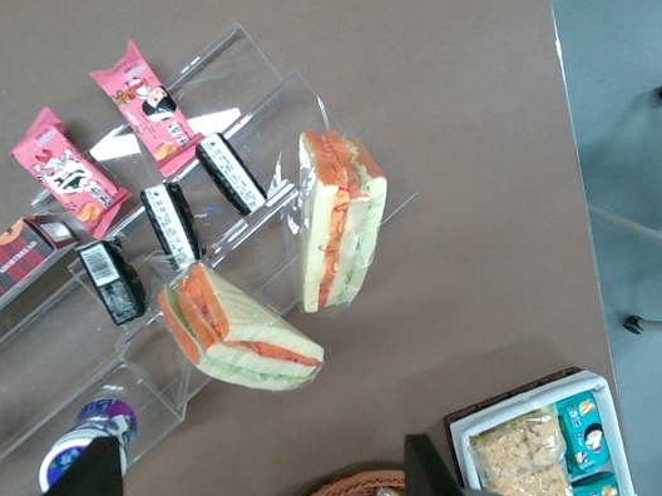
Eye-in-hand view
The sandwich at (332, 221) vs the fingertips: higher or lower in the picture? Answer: higher
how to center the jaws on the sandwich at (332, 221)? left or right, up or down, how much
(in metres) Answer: right by 0.033 / up by 0.066
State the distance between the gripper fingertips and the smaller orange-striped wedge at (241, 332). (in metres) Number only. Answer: 0.169
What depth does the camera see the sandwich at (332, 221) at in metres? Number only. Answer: 0.330
